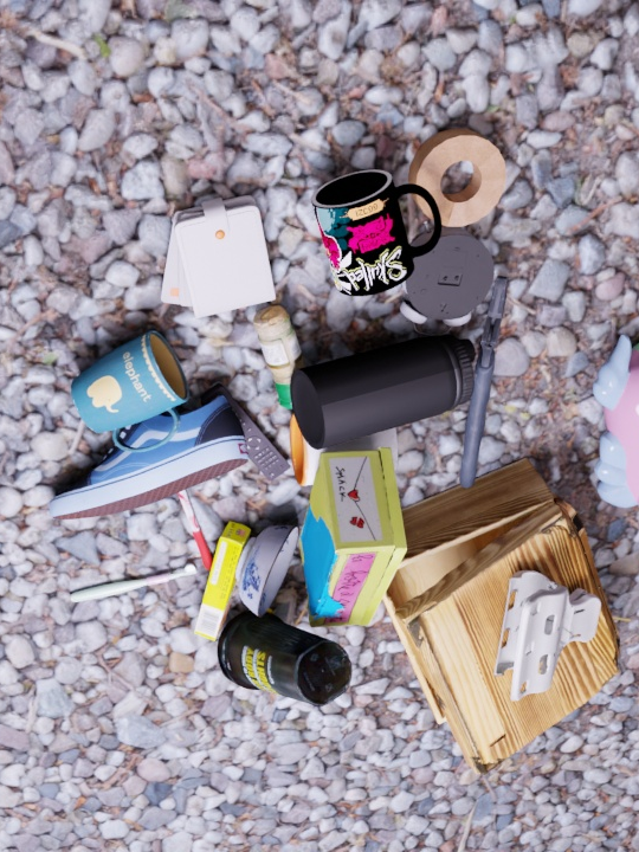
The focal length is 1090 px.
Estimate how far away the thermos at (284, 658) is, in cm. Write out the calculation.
Opposite edges: (218, 641), (351, 674)
True span across the line of sight ≈ 16.0 cm
Span in pixels = sqrt((351 - 218)^2 + (674 - 641)^2) = 137 px
Depth = focal length * true span / span in pixels = 1090 * 16.0 / 137 = 127.3 cm
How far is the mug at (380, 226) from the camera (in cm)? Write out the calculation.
Opposite edges: (317, 222), (442, 222)
True span across the line of sight ≈ 12.4 cm
Span in pixels = 442 - 317 = 125 px
Depth = focal length * true span / span in pixels = 1090 * 12.4 / 125 = 108.1 cm
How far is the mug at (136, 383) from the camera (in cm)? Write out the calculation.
Opposite edges: (83, 422), (183, 372)
True span across the line of sight ≈ 11.6 cm
Span in pixels = sqrt((183 - 83)^2 + (422 - 372)^2) = 112 px
Depth = focal length * true span / span in pixels = 1090 * 11.6 / 112 = 112.9 cm
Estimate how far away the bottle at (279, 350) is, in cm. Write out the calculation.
Opposite edges: (259, 309), (290, 409)
True span across the line of sight ≈ 11.2 cm
Span in pixels = sqrt((290 - 259)^2 + (409 - 309)^2) = 105 px
Depth = focal length * true span / span in pixels = 1090 * 11.2 / 105 = 116.3 cm
